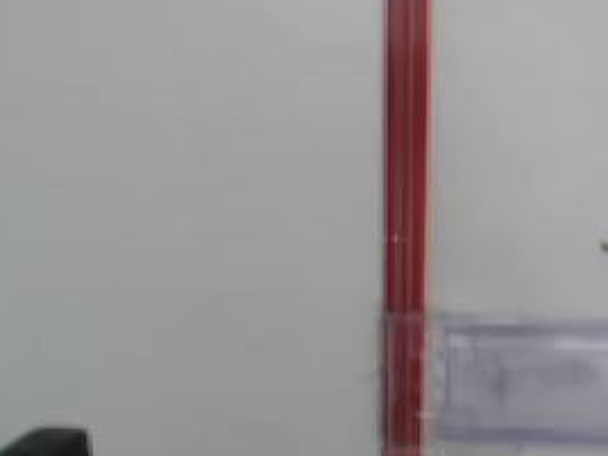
depth of the point at [55, 180]: 0.296 m
the point at [298, 248] depth: 0.289 m
the point at [286, 114] observed depth: 0.282 m
est. distance the point at [507, 171] to the point at [298, 248]: 0.058 m
